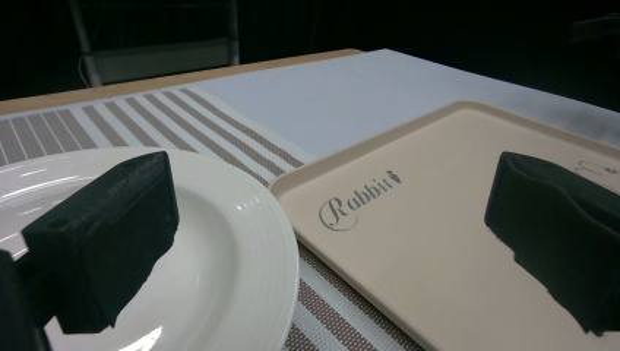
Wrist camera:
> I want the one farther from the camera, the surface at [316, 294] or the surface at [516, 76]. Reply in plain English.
Given the surface at [316, 294] and the surface at [516, 76], the farther one from the lens is the surface at [516, 76].
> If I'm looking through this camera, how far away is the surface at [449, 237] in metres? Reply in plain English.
Along the camera's viewing axis, the surface at [449, 237] is 0.232 metres out.
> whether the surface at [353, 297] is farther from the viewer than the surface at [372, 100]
no
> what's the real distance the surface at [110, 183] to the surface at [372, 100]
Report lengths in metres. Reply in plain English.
Measured point to point, the surface at [110, 183] and the surface at [372, 100] are 0.433 metres apart.
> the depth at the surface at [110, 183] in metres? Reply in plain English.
Measured from the camera, the surface at [110, 183] is 0.067 metres away.
